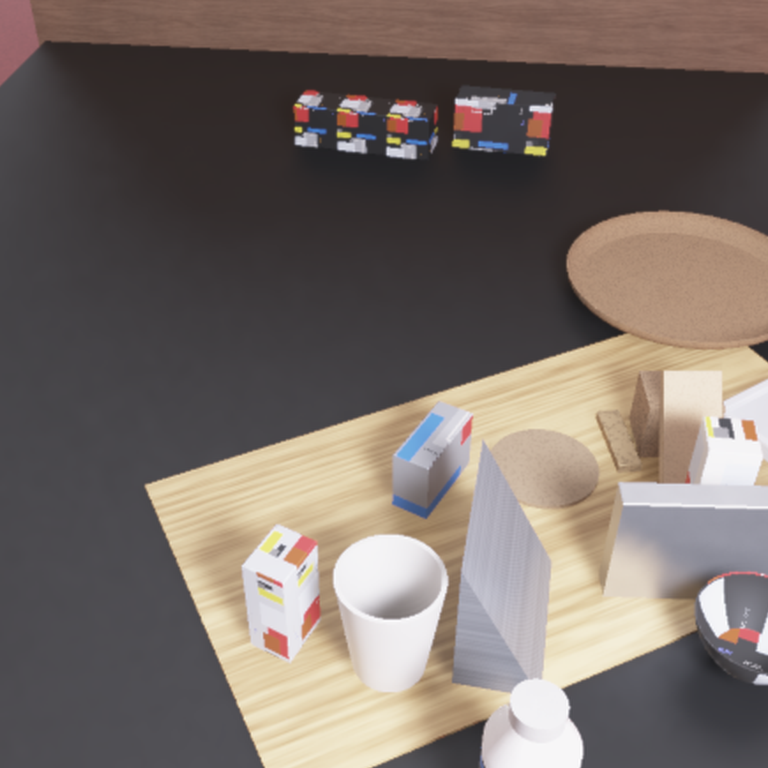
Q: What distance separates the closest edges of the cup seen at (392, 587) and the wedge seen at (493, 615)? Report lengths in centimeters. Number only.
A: 0.8
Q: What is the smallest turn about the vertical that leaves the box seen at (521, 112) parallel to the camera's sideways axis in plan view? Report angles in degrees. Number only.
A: 13
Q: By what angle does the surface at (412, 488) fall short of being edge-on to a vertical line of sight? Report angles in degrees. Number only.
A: 0
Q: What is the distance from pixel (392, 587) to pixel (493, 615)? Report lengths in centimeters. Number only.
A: 7.9
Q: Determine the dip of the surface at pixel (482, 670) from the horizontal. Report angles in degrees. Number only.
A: 90
